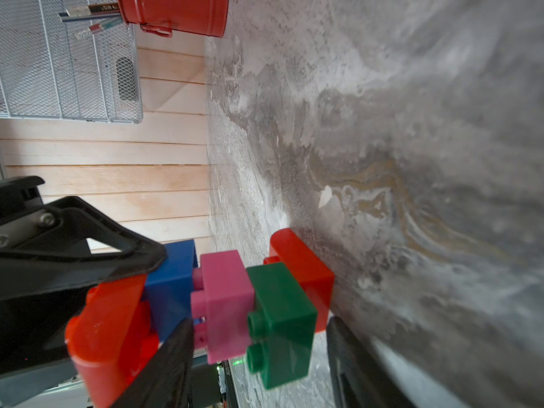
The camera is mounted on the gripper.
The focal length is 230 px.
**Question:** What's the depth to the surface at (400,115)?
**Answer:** about 2.7 inches

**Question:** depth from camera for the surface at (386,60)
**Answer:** about 2.8 inches

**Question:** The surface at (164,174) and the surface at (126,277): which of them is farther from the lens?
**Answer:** the surface at (164,174)

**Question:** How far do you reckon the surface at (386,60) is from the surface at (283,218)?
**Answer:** about 4.0 inches

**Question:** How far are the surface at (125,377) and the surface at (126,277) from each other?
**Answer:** about 1.5 inches

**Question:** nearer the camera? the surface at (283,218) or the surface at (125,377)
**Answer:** the surface at (125,377)

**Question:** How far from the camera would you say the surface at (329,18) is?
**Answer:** about 3.7 inches

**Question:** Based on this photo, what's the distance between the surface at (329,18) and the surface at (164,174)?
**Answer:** about 21.4 inches

